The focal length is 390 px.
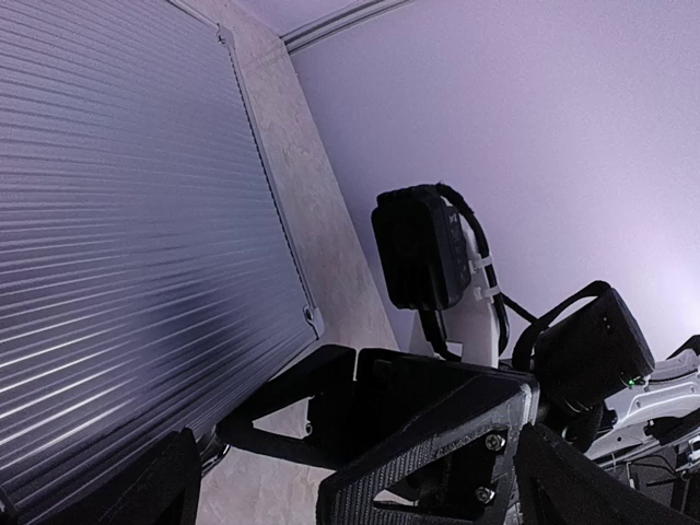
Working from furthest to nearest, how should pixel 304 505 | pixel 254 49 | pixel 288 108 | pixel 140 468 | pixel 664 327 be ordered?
pixel 664 327 > pixel 288 108 > pixel 254 49 > pixel 304 505 > pixel 140 468

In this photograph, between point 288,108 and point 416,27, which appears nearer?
point 288,108

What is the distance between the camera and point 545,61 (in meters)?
0.54

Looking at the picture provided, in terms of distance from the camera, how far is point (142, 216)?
0.12 meters

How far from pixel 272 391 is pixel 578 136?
2.088 feet

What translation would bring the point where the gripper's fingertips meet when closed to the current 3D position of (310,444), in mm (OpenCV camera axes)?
(-21, 37, 79)

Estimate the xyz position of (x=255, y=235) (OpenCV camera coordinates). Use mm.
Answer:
(-46, -13, 182)

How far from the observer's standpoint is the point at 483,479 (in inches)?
4.61

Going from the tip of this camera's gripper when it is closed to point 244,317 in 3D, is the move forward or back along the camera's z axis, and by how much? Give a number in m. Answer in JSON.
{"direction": "forward", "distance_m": 0.059}

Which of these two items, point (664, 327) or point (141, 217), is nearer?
point (141, 217)

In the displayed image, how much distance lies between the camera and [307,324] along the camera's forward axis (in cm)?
20.3

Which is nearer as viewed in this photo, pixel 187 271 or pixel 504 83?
pixel 187 271

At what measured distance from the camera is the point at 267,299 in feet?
0.57

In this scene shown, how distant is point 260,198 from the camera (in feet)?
0.65

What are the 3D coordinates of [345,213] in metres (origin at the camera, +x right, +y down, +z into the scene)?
(-0.009, -0.075, 0.585)

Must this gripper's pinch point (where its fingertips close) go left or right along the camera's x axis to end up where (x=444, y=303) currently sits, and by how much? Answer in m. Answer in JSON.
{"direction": "right", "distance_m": 0.038}

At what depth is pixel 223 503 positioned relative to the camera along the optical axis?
17.2 centimetres

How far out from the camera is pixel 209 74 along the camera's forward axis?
18.0 centimetres

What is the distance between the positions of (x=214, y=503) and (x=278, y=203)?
16.9cm

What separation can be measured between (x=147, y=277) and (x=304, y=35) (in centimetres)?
65.0

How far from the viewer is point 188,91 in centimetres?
15.8

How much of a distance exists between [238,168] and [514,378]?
0.515ft

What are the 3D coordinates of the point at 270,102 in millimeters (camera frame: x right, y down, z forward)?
(-97, -194, 431)

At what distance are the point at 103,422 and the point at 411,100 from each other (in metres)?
0.64

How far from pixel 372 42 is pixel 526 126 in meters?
0.30

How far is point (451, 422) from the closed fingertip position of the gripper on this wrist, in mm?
32

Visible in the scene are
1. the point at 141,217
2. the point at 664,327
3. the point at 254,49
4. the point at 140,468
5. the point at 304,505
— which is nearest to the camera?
the point at 140,468
